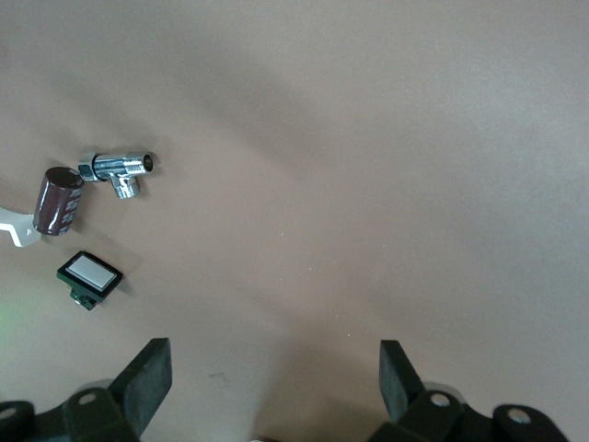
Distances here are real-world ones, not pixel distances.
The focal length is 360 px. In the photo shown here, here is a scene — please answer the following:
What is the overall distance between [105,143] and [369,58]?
22.7cm

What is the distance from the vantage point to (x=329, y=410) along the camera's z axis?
417 mm

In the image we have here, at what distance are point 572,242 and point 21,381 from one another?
67.6 centimetres

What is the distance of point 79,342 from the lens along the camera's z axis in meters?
0.437

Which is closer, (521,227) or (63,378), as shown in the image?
(521,227)

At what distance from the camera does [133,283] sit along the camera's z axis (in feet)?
1.229

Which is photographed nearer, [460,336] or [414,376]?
[414,376]

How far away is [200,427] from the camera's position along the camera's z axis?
18.88 inches

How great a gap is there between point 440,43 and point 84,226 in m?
0.348

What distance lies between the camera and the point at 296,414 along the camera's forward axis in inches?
16.97

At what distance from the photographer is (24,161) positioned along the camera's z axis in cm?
32.7

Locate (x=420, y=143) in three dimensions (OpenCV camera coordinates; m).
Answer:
(0.090, -0.060, 0.260)

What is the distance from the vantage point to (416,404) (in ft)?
0.343

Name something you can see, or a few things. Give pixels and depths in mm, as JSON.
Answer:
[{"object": "brown cylinder", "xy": [60, 202], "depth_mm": 310}, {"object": "small white-faced switch", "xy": [88, 279], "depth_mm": 348}, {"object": "chrome fitting", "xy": [115, 168], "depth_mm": 290}]

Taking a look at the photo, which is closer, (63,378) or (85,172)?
(85,172)

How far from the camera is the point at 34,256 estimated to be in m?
0.382

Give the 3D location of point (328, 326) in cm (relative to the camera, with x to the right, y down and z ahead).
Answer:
(3.1, 10.1, 35.6)

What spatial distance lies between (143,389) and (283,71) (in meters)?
0.215
